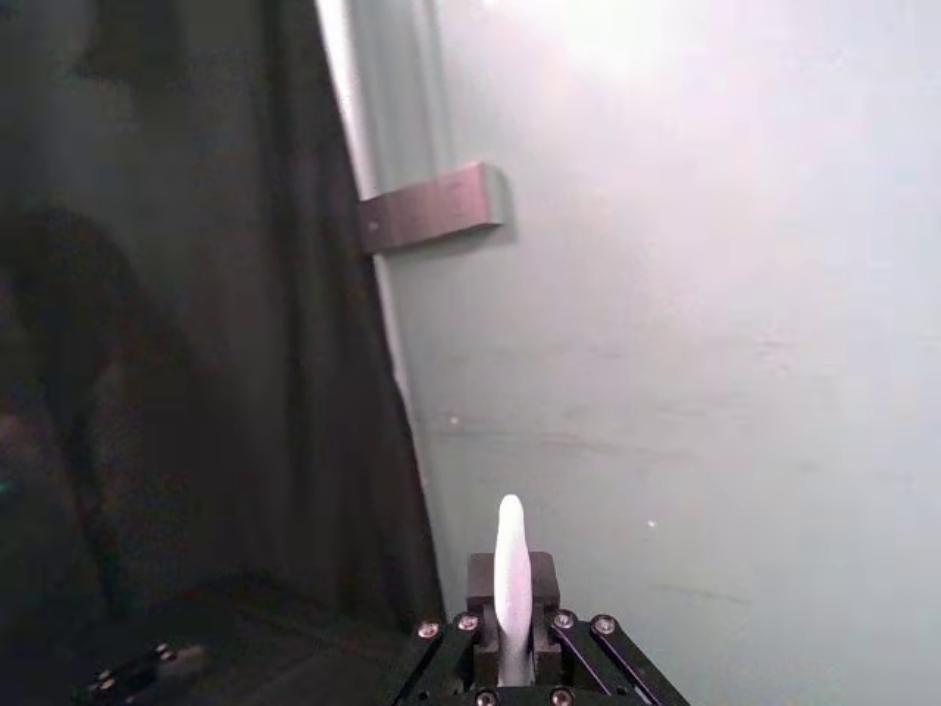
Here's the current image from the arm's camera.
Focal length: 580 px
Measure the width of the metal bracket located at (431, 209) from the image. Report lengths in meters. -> 0.091m
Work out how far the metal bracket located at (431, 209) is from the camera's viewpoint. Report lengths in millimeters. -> 889mm
